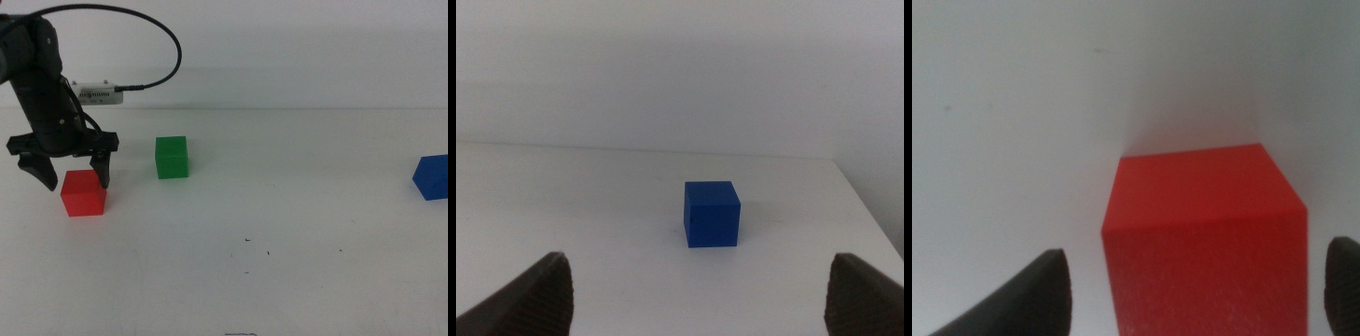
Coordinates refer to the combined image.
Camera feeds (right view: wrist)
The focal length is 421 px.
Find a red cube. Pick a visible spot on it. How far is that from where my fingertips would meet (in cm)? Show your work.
Where the fingertips would meet: at (1206, 271), depth: about 11.9 cm
Red cube: at (1205, 238), depth: about 9.9 cm
Forward = object depth - fingertip depth = 9.9 - 11.9 = -2.0 cm
Right of the fingertips: about -0.1 cm
Down from the fingertips: about -1.3 cm
Distance = sqrt(forward^2 + right^2 + down^2) = sqrt((-2.0)^2 + (-0.1)^2 + (-1.3)^2) = 2.4 cm
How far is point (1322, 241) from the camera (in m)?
0.165
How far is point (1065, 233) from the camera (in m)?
0.158
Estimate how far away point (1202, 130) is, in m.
0.148
